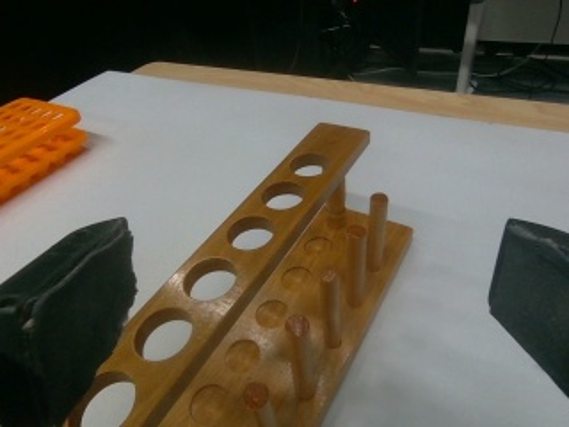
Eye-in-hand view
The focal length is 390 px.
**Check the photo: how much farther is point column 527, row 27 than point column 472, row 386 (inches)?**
About 48.4 inches further away.

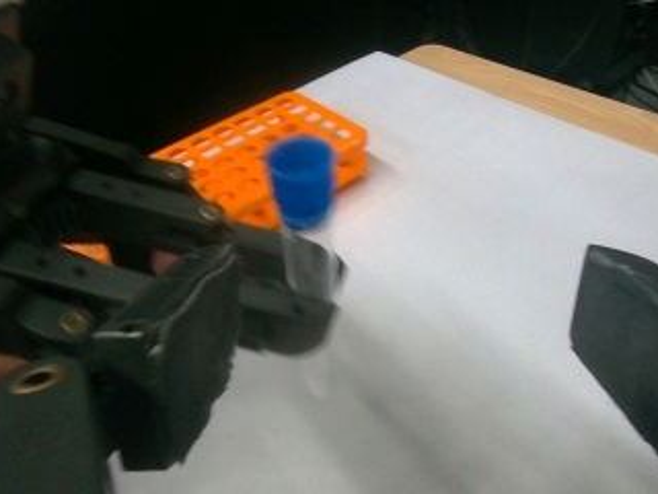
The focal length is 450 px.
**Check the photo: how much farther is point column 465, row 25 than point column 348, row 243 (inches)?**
About 44.0 inches further away.

